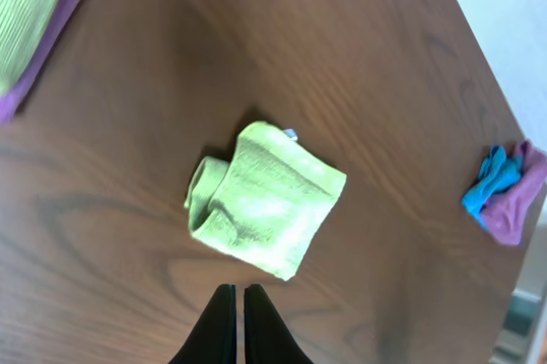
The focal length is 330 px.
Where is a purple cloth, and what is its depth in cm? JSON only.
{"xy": [503, 211], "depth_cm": 62.6}
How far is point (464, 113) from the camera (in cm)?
58.7
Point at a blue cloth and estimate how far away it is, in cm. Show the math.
Pixel: (499, 175)
Opposite edges: (474, 217), (508, 158)
Span in pixels = √((508 − 474)² + (217 − 158)²) = 68 px
Actual span ≈ 13.6 cm
Depth = focal length × actual span ÷ span in pixels = 330 × 13.6 ÷ 68 = 66.0 cm
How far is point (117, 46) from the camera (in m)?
0.277
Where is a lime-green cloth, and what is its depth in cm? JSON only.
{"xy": [263, 198], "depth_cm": 32.6}
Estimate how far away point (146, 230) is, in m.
0.310
